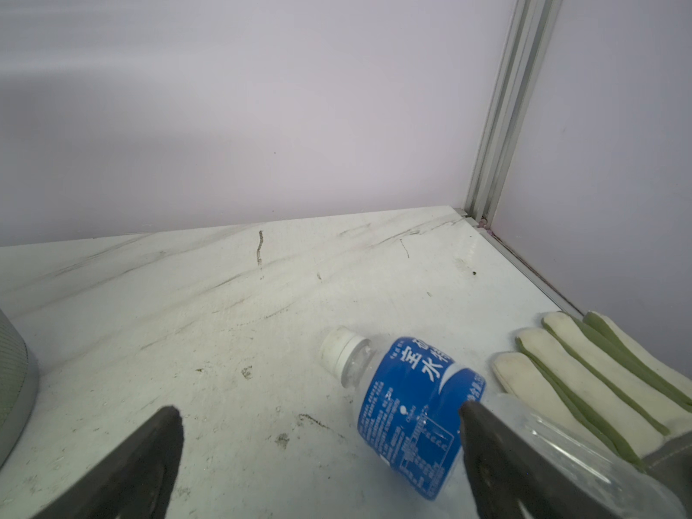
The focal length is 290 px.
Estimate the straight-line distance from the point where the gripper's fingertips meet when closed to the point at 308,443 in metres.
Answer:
0.109

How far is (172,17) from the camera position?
0.908ft

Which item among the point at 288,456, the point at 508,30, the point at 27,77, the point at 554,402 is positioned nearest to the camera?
the point at 288,456

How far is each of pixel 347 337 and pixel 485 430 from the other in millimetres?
115

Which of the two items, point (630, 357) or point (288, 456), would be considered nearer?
point (288, 456)

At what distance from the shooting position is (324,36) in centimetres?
31.8

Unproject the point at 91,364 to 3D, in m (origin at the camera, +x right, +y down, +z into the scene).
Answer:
(-0.203, 0.078, 0.215)

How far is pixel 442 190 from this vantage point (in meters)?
0.459

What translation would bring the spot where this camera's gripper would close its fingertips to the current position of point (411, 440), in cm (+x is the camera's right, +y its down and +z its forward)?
(4.1, 3.3, 5.0)

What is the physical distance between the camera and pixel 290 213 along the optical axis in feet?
1.384

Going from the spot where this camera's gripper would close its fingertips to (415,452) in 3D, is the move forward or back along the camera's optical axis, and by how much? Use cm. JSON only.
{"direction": "forward", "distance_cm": 4.9}

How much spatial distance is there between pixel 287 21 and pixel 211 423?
0.361m

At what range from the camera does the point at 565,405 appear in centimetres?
20.7

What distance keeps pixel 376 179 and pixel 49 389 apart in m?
0.400

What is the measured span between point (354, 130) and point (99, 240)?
1.173ft

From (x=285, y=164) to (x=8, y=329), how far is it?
0.990 ft

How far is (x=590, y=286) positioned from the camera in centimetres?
33.7

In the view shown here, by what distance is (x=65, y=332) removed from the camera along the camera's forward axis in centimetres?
23.7

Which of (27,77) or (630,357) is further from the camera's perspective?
(27,77)

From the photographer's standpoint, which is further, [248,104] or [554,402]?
[248,104]

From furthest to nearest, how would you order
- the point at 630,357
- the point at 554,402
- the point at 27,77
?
1. the point at 27,77
2. the point at 630,357
3. the point at 554,402

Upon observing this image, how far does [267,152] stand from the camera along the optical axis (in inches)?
14.54

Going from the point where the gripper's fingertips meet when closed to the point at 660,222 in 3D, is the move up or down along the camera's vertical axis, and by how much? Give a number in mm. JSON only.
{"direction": "up", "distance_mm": 78}

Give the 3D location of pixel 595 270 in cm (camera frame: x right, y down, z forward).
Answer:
(25.4, 1.0, 32.9)

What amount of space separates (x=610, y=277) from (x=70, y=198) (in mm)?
620

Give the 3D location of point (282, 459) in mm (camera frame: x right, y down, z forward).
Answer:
(-39, 113, 176)

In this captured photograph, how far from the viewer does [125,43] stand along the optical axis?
0.278 meters
